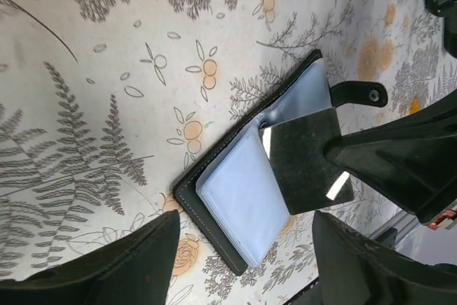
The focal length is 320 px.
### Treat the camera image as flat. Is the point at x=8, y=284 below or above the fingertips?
In the camera image, the point at x=8, y=284 is below the fingertips.

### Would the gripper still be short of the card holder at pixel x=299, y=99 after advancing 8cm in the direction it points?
Yes.

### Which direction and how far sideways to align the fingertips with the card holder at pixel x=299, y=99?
Roughly 3.7cm right for the card holder at pixel x=299, y=99.

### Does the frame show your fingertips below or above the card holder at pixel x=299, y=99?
The fingertips appear below the card holder at pixel x=299, y=99 in the frame.

